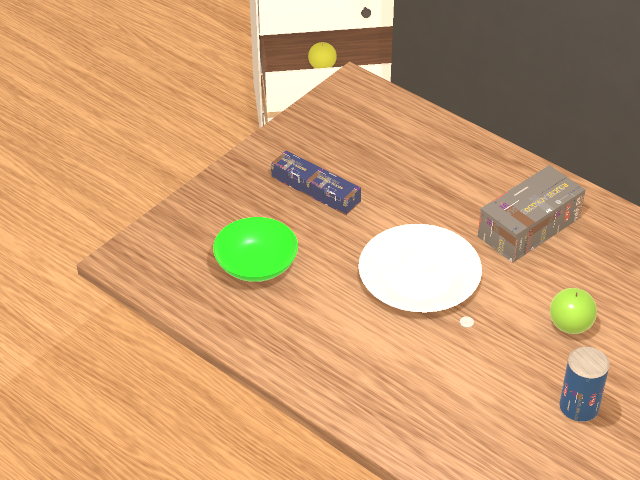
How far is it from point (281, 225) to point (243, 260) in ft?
0.32

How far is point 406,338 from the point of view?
2.35 meters

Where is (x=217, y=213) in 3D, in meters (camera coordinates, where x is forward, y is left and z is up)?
(2.575, 0.198, 0.051)

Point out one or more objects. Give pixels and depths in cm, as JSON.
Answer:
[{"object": "can", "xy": [584, 384], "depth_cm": 214.4}, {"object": "box", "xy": [530, 213], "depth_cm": 246.3}]

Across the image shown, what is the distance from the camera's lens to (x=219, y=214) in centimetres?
257.3

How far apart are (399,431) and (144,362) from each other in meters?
1.33

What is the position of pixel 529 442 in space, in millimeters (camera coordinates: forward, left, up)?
(2186, -343, -331)

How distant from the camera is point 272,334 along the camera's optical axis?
92.70 inches

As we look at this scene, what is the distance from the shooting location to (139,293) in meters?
2.43

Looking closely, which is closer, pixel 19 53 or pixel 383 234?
pixel 383 234

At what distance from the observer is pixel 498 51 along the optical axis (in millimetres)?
2844

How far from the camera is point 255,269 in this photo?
2.46 m

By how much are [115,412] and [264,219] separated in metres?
1.00

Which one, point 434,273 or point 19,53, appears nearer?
point 434,273

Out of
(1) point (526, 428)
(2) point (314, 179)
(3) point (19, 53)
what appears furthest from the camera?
(3) point (19, 53)

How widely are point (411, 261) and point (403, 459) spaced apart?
445 mm

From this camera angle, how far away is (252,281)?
95.22 inches

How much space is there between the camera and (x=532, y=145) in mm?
2934
